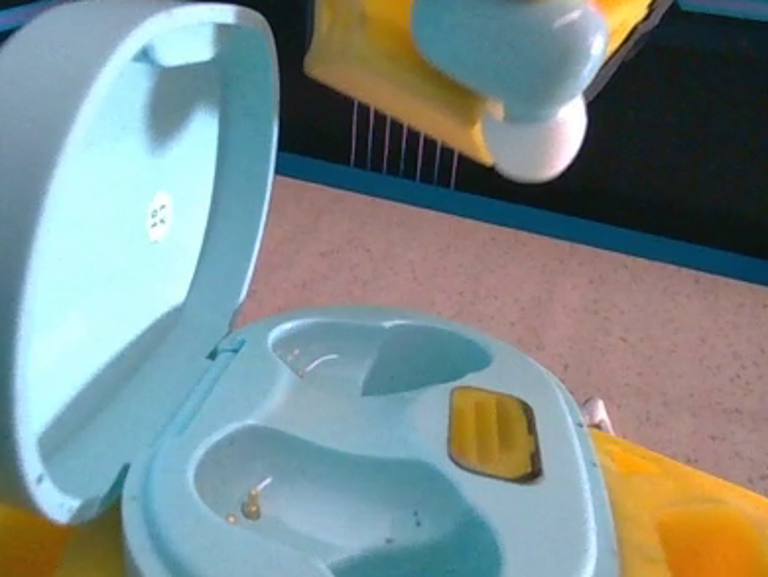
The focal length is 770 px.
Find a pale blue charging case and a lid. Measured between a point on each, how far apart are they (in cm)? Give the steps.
Pale blue charging case: at (308, 524), depth ≈ 6.1 cm
Lid: at (93, 219), depth ≈ 6.9 cm
Offset in the image plane ≈ 3.1 cm
Depth offset = 6.9 − 6.1 = 0.8 cm
Distance = √(offset in the image plane² + depth offset²) = √(3.1² + 0.8²) = 3.2 cm
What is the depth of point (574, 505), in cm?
6.0
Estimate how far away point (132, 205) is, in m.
0.076
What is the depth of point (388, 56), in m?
0.084
